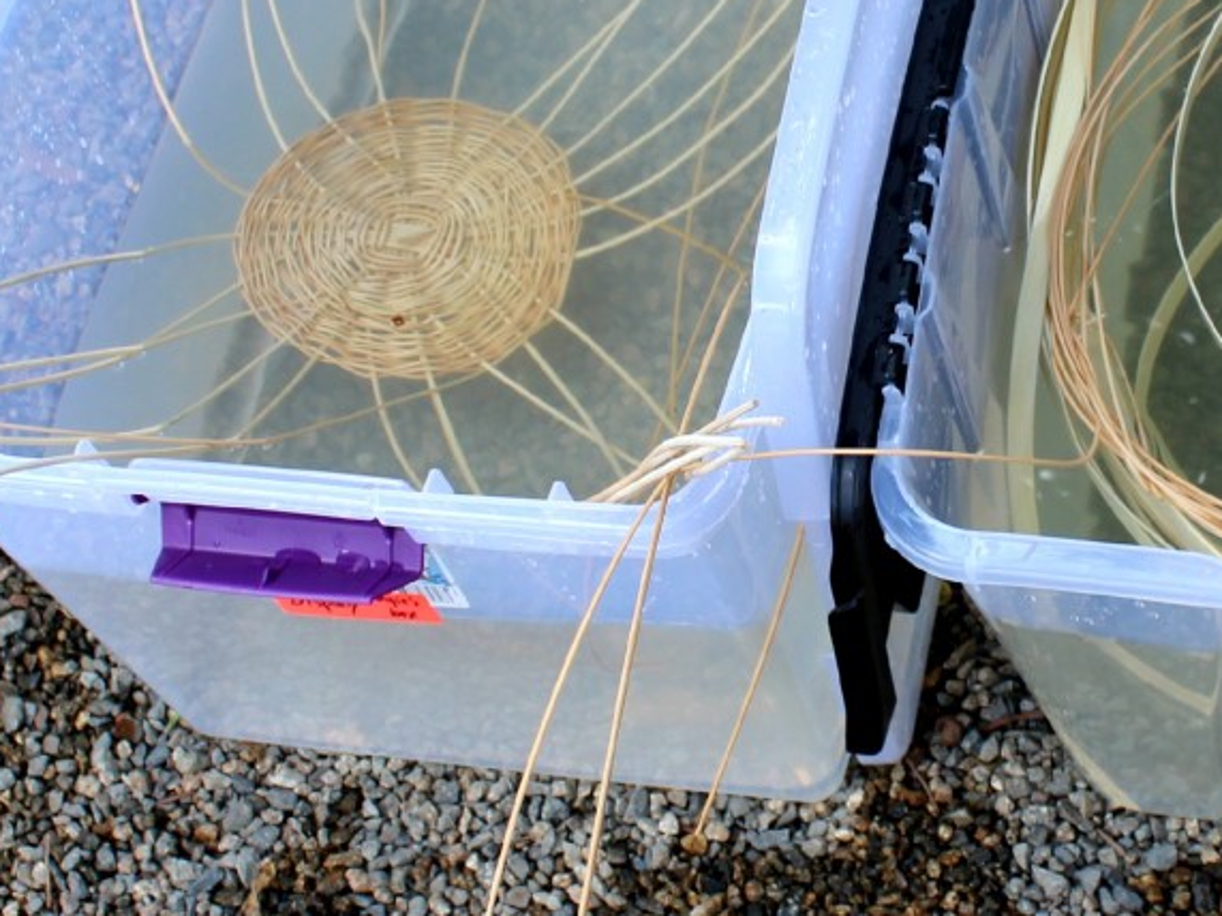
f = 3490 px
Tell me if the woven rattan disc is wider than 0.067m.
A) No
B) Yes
B) Yes
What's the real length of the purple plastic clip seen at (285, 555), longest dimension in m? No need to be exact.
0.1m
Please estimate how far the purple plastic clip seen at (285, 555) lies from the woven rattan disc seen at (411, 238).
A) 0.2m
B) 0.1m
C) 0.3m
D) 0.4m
C) 0.3m
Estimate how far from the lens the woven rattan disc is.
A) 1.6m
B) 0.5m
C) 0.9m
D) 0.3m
A) 1.6m
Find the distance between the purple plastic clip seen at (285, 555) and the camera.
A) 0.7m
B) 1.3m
B) 1.3m
